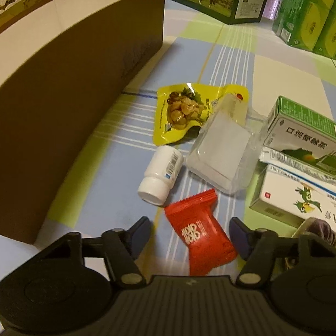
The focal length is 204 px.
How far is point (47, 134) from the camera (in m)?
0.13
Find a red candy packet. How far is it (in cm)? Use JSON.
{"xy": [200, 235], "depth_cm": 14.6}
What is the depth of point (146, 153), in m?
0.20
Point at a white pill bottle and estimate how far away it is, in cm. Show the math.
Pixel: (162, 175)
Opposite edges: (146, 168), (175, 182)
Size in pixels = sqrt((175 - 146)**2 + (182 - 168)**2) = 32 px
Actual size ~ 2.6 cm
Distance = focal length * actual size / size in pixels = 204 * 2.6 / 32 = 16.6 cm
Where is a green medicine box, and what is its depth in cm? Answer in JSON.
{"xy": [313, 135], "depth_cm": 17.6}
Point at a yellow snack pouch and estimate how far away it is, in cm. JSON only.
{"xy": [181, 112], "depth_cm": 20.7}
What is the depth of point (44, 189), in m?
0.14
